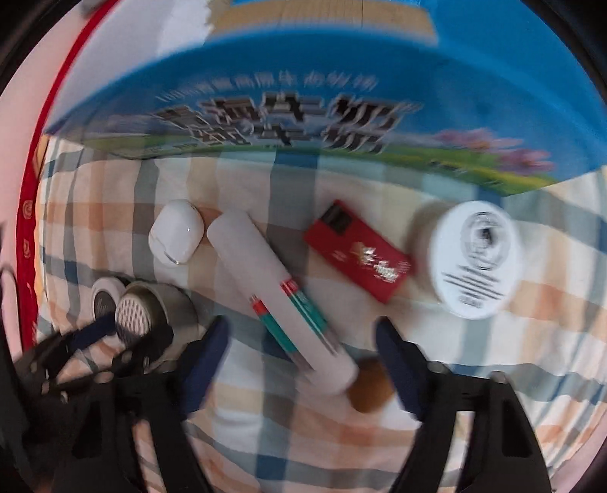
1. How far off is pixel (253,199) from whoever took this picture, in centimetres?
Approximately 15.0 centimetres
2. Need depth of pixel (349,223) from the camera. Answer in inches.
Approximately 5.1 inches
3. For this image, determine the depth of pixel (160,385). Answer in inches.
Approximately 2.3 inches
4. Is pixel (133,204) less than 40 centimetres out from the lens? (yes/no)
Yes
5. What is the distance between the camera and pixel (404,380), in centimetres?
Approximately 7.5 centimetres
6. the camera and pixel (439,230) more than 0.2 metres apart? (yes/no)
No
